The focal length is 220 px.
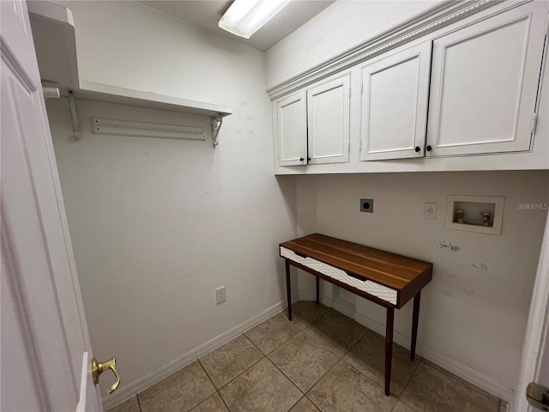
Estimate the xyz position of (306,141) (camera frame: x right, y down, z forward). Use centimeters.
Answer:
(25, -51, 171)

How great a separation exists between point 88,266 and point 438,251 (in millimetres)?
2189

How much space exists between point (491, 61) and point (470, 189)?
688 mm

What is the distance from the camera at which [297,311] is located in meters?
2.24

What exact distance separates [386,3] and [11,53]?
1514 millimetres

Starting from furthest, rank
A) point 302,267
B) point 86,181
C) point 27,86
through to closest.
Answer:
point 302,267
point 86,181
point 27,86

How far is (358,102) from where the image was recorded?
1369 mm

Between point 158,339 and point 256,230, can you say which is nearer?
point 158,339

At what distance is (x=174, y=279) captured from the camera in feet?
5.13

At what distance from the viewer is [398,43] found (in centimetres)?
116

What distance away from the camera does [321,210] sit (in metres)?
2.21

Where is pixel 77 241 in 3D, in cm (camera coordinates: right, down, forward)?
(-108, 20, 120)

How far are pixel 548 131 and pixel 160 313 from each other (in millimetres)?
2227

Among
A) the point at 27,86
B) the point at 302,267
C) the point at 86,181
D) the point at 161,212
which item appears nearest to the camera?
the point at 27,86

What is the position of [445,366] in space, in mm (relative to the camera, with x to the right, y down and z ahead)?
(1192, 1115, 1521)

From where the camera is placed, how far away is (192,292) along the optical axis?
1.65m

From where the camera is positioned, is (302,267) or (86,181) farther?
(302,267)

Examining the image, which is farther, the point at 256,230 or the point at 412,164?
the point at 256,230

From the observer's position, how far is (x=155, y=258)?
1.47 m

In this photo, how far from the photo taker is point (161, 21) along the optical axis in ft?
4.47

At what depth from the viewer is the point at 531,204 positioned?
1.14m

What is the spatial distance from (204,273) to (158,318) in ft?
1.34

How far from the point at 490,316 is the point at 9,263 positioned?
2028 mm
